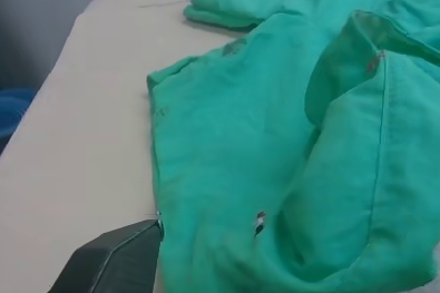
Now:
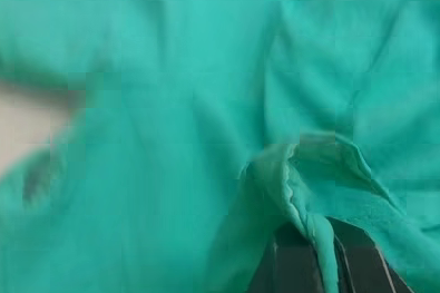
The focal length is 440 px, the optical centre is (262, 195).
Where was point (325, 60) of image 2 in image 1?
[436, 7]
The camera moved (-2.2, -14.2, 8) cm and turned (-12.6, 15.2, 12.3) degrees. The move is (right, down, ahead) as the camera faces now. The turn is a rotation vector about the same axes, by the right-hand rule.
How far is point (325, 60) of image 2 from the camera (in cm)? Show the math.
In image 1: (436, 7)
Lens distortion: small
Corrected for the turn = (436, 7) rotated by (12.6, -15.2, -12.3) degrees = (269, -130)
Disparity in y = -130 − 60 = -190 px
Pixels from centre = -130 − 195 = -325 px
Depth = (focal length × move down − pixels from centre × move ahead) ÷ disparity = (440 × (-14.2) − (-325) × 8) ÷ (-190) = (-6248 − (-2600)) ÷ (-190) = -3648 ÷ (-190) = 19.2 cm
